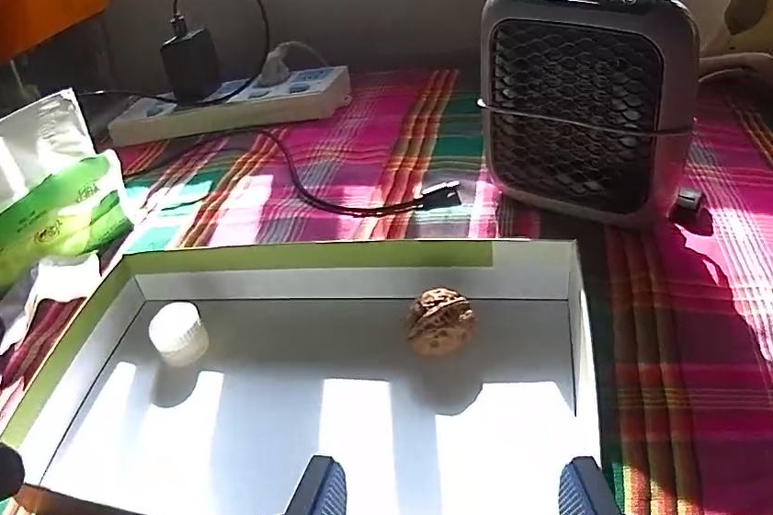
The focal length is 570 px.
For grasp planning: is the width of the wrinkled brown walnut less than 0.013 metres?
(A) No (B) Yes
A
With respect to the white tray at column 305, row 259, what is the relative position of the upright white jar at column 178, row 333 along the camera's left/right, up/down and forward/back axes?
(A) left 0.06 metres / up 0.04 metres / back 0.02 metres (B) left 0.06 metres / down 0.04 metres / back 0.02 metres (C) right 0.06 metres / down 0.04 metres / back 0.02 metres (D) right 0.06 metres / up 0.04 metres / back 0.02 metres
B
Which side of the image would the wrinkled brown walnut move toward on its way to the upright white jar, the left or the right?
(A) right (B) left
B
